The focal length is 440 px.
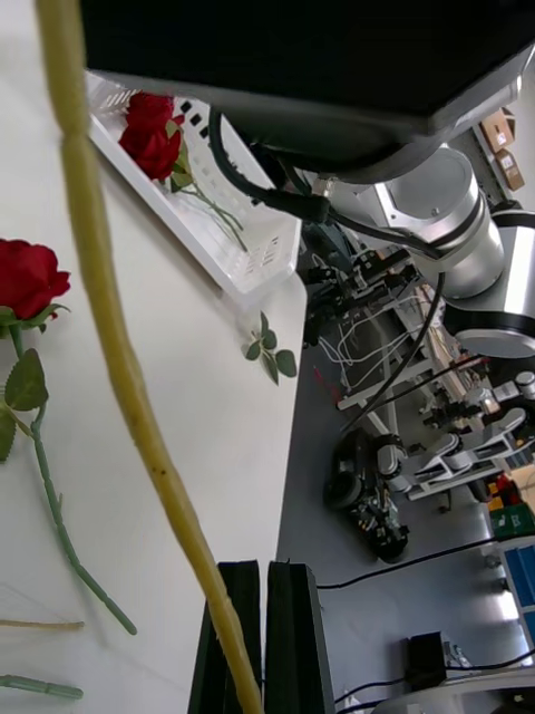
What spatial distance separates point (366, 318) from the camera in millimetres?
4353

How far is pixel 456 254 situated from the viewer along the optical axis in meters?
0.359

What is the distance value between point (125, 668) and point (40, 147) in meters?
0.534

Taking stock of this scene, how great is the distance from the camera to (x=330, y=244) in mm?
4494

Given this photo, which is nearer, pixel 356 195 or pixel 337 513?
pixel 356 195

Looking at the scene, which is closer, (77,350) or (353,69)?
(353,69)

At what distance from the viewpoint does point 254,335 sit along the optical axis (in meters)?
0.726

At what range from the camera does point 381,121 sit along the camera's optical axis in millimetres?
90

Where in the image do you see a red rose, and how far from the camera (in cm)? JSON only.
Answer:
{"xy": [151, 129], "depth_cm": 61.1}

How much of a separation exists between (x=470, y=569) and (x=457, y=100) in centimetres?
436.2

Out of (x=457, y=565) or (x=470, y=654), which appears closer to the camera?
(x=470, y=654)

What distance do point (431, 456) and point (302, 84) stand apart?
2447 millimetres

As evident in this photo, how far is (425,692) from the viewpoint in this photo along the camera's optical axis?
1.386ft

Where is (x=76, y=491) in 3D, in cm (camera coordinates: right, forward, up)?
(-14.9, 34.4, -10.6)

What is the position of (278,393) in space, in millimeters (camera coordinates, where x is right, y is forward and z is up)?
(21, 702, -57)

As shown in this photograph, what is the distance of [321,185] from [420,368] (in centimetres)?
276.9

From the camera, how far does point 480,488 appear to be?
351.0cm

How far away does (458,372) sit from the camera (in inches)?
118.36
